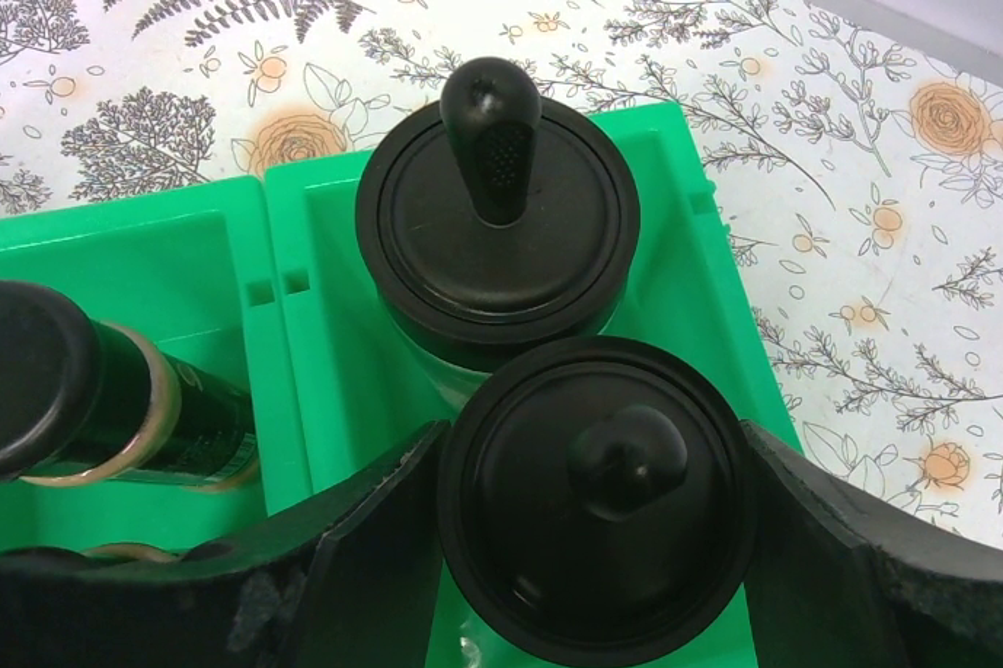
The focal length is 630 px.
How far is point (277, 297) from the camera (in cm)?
16.0
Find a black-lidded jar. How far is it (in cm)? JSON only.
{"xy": [93, 411], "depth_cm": 12.6}
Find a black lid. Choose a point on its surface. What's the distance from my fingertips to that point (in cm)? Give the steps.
Where the fingertips would meet: at (592, 433), depth ≈ 14.9 cm
Black lid: at (497, 189), depth ≈ 11.9 cm
Forward = object depth - fingertip depth = 11.9 - 14.9 = -3.0 cm
Right of the fingertips ≈ -1.8 cm
Down from the fingertips ≈ -5.0 cm
Total distance = √(forward² + right² + down²) = √((-3.0)² + (-1.8)² + (-5.0)²) = 6.1 cm
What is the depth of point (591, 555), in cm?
11.1
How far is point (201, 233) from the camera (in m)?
0.166
